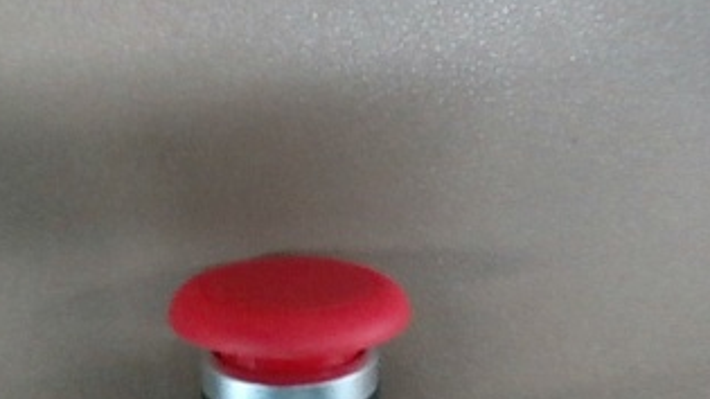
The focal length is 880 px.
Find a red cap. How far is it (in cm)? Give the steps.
Location: (280, 318)
Opposite edges: (170, 320), (406, 320)
Size in the image = 406 - 170 = 236 px
Actual size ~ 4.0 cm
Depth = focal length * actual size / size in the image = 880 * 4.0 / 236 = 14.9 cm
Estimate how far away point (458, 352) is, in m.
0.166
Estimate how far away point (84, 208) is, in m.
0.157
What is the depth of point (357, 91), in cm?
15.5
